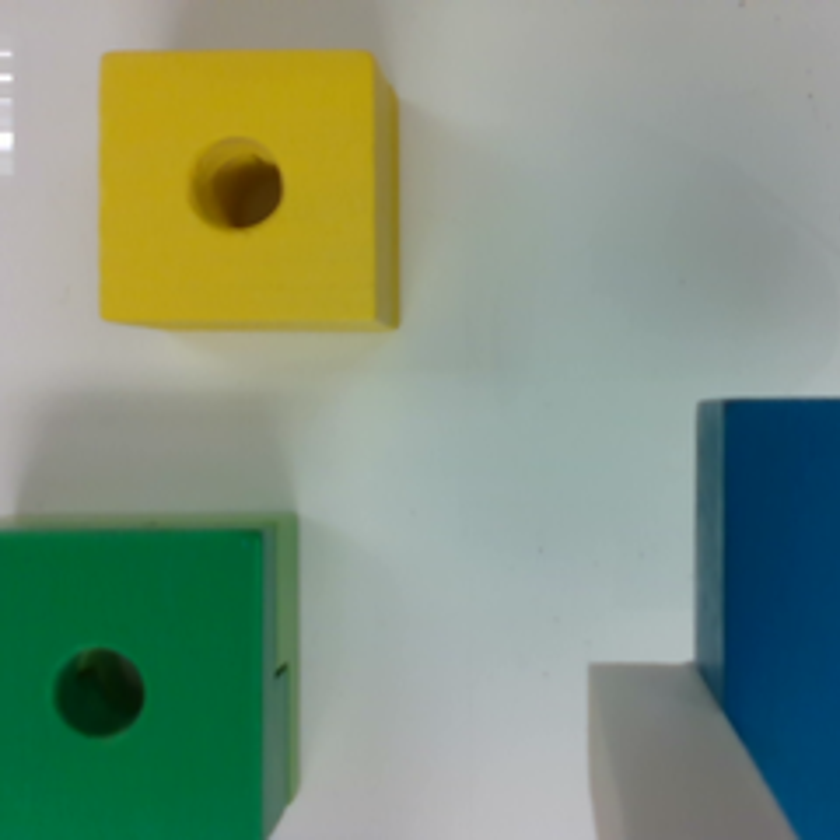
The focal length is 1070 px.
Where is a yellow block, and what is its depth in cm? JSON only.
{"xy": [250, 162], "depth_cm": 21.1}
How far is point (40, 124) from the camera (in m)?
0.225
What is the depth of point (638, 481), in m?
0.229
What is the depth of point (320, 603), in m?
0.229
